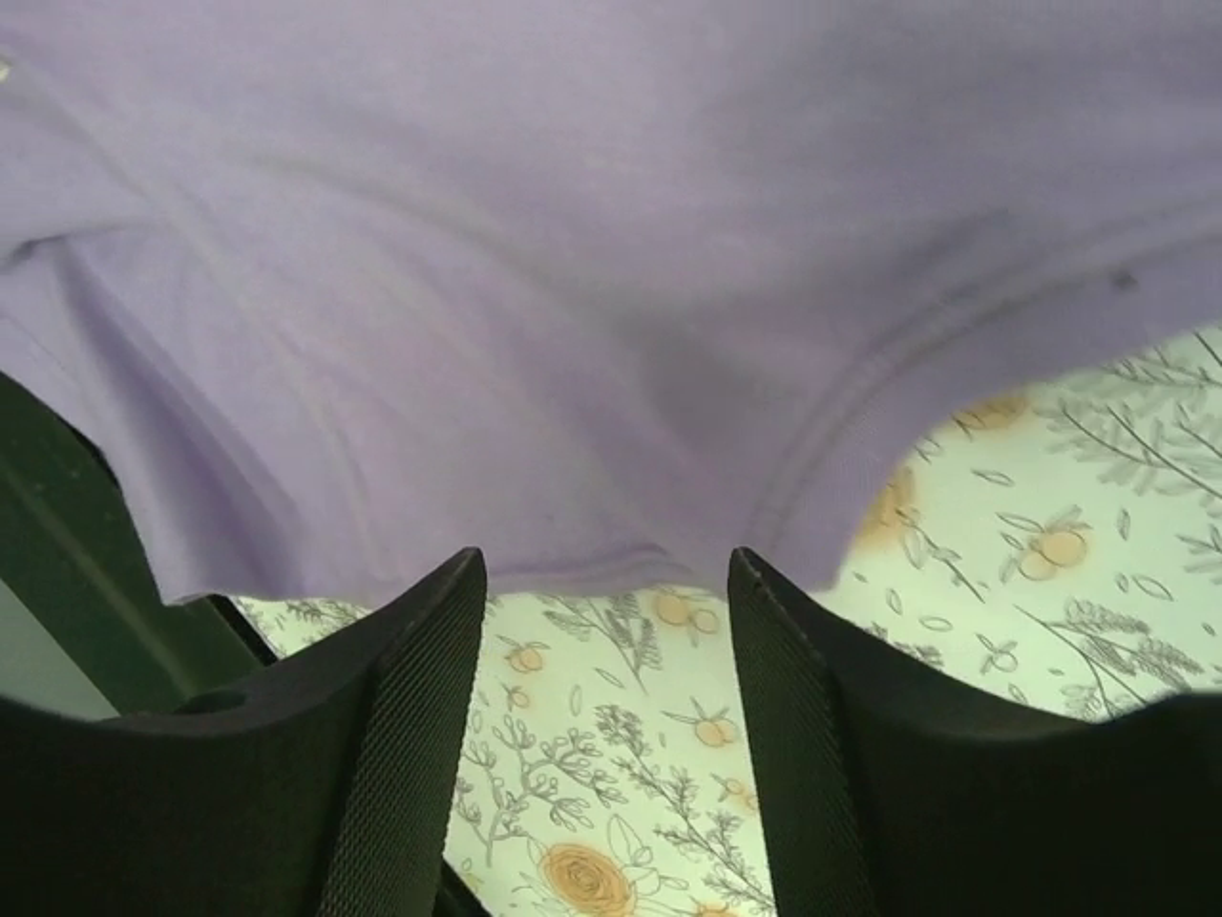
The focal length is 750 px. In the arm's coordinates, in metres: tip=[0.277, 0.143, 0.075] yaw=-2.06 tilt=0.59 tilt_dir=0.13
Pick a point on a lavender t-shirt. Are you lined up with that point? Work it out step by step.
Lavender t-shirt: pixel (596, 291)
Going straight down, the gripper lands at: (694, 448)
Error right in the image ≈ -0.029 m
Error up in the image ≈ 0.041 m
Image right, in the arm's axes = (cos(yaw), sin(yaw)) = (cos(-2.06), sin(-2.06)) = (-0.470, -0.883)
Image up, in the arm's axes = (-sin(yaw), cos(yaw)) = (0.883, -0.470)
Move = error right × image right + error up × image up = -0.029 × (-0.470, -0.883) + 0.041 × (0.883, -0.470) = (0.050, 0.006) m
Goal = tip + move = (0.277, 0.143) + (0.050, 0.006) = (0.327, 0.149) m
Length of the move = √(0.050² + 0.006²) = 0.050 m
Lined up (within 0.02 m)? 0.050 ≥ 0.02, so no
